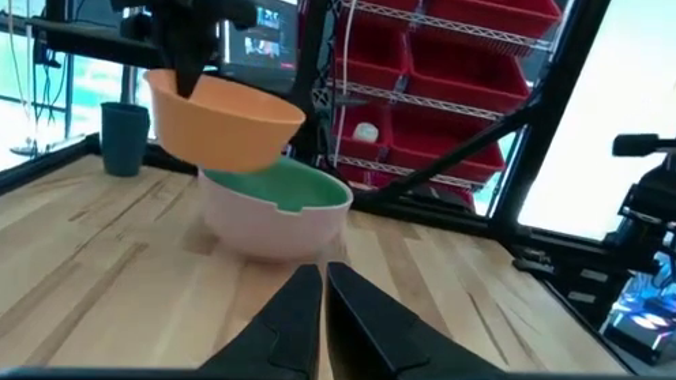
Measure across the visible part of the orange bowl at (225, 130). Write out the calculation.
Real span: about 13.6 cm
Opposite edges: (153, 107), (287, 144)
Apparent span = sqrt((287 - 153)^2 + (144 - 107)^2) = 139 px
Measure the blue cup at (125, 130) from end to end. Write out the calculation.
Real span: about 11.1 cm
Opposite edges: (125, 105), (125, 176)
Apparent span = 176 - 105 = 71 px
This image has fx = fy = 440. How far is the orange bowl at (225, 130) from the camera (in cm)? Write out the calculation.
Depth = focal length * real span / apparent span = 440 * 13.6 / 139 = 43.1 cm
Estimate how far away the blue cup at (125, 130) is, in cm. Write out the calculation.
Depth = focal length * real span / apparent span = 440 * 11.1 / 71 = 68.8 cm
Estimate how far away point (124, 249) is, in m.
0.48
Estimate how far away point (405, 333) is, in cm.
6.9
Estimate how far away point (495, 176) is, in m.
0.87
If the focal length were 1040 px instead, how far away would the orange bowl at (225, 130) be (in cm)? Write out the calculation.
Depth = focal length * real span / apparent span = 1040 * 13.6 / 139 = 101.8 cm
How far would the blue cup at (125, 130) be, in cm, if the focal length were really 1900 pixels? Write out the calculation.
Depth = focal length * real span / apparent span = 1900 * 11.1 / 71 = 297.0 cm
